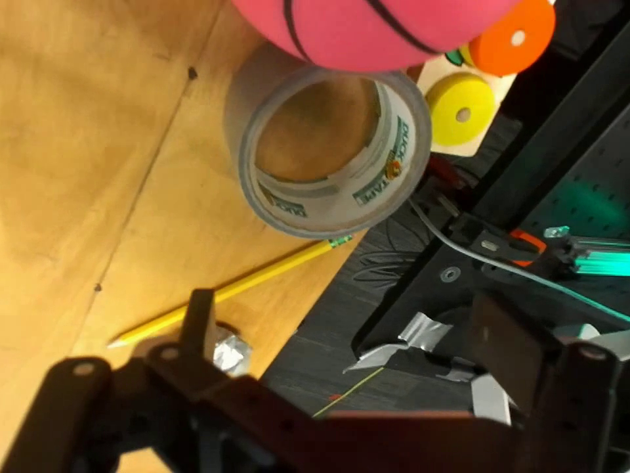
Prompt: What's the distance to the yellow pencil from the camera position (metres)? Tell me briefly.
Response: The camera is 0.322m from the yellow pencil.

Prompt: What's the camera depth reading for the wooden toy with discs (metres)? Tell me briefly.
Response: It's roughly 0.242m from the lens.

